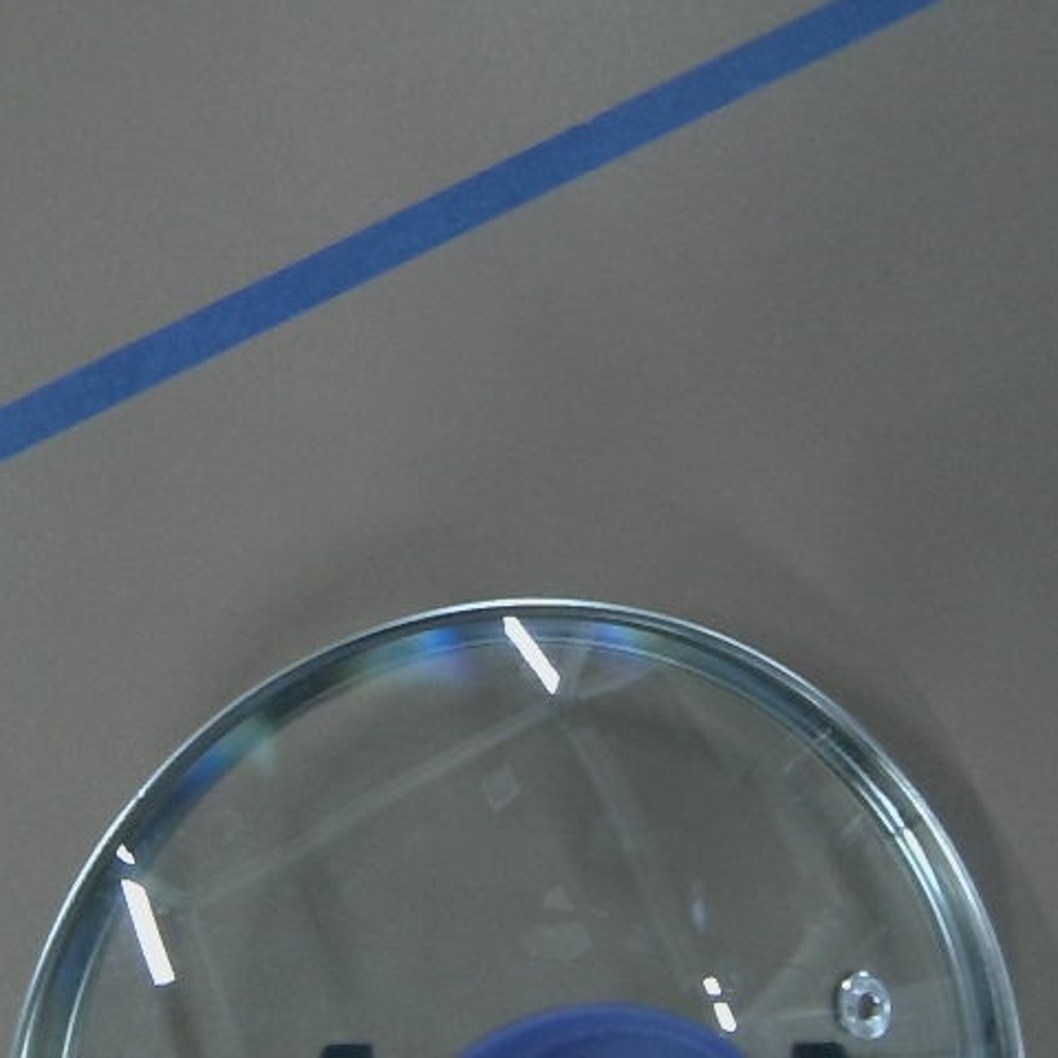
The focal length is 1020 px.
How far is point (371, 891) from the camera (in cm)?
20.2
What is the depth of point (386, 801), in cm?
20.3
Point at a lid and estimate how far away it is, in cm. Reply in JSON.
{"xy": [499, 827], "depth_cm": 20.3}
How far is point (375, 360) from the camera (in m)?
0.211
